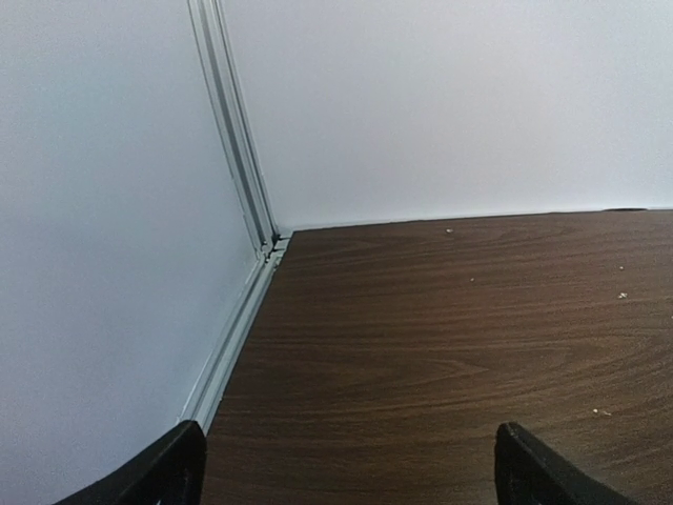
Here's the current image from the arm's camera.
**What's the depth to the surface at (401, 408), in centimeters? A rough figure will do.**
Its depth is about 23cm.

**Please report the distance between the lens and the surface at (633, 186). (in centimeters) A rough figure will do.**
Roughly 39cm from the viewpoint.

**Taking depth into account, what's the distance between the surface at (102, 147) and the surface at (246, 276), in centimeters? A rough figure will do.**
Somewhere around 23cm.

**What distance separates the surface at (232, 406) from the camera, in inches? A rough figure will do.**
About 10in.

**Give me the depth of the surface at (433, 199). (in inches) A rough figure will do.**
I'd say 18in.

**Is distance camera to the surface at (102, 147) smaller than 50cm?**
Yes.

